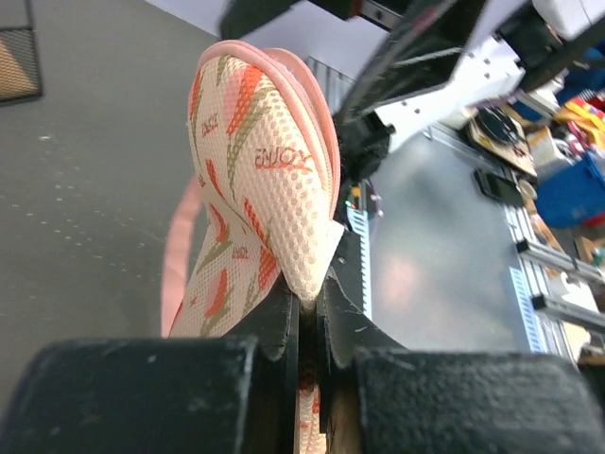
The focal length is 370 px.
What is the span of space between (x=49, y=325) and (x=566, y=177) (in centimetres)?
307.6

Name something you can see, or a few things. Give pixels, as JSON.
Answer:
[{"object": "mesh fabric", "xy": [269, 181]}]

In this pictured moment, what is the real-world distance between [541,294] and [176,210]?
2.210ft

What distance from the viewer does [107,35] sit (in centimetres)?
52.4

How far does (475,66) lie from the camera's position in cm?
46.2

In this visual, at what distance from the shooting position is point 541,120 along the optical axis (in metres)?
1.327

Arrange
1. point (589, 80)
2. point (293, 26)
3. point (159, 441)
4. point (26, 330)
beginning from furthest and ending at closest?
point (589, 80), point (293, 26), point (26, 330), point (159, 441)

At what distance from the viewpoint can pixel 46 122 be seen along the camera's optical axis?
16.53 inches

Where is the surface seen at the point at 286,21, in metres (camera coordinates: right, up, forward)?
(-0.037, 0.375, 0.666)

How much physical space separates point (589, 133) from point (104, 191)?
3402mm

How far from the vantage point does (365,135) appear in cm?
46.0

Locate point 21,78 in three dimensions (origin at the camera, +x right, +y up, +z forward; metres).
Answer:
(-0.325, 0.170, 0.415)

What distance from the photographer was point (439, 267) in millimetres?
632

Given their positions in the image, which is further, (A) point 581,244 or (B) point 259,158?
(A) point 581,244

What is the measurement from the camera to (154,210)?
17.06 inches

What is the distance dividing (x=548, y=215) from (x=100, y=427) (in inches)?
126.15

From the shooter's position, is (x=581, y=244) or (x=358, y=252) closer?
(x=358, y=252)

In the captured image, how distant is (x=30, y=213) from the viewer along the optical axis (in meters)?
0.368
